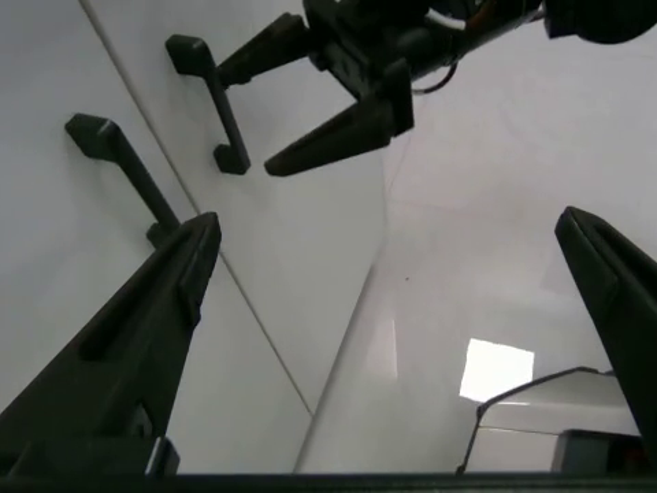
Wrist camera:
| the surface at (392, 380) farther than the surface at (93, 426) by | 73cm. |
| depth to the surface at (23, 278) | 22cm. |
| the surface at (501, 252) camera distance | 91cm. |
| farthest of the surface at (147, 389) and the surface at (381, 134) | The surface at (381, 134). |
